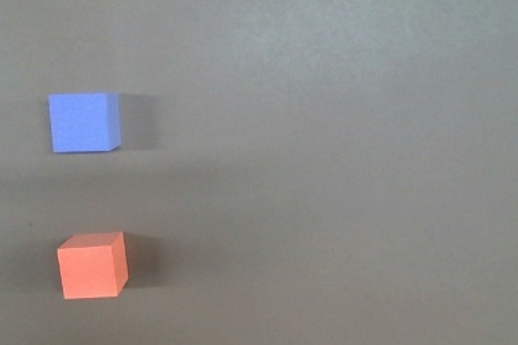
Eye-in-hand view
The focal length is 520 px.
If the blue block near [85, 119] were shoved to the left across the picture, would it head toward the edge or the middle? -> the edge
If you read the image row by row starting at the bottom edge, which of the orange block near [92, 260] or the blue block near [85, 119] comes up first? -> the orange block
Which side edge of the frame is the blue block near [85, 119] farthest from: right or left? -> right
